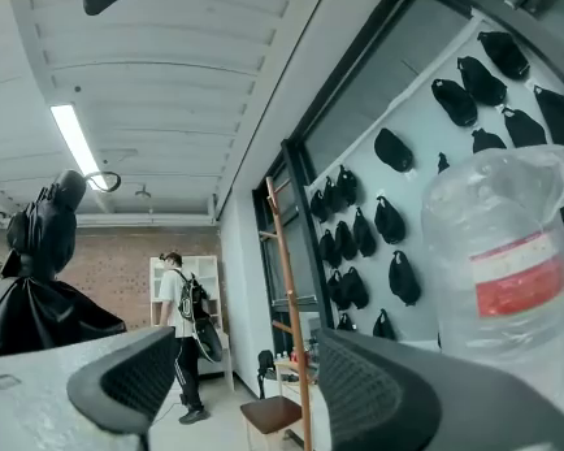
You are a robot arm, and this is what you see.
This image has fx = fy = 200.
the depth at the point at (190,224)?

9.6 ft

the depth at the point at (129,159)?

5.9 ft

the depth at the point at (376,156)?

3.6 ft

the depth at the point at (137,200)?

8.4 ft

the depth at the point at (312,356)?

5.9 ft

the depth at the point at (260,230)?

7.8 ft

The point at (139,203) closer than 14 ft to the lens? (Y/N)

Y

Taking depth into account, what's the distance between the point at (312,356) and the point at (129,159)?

9.8 ft

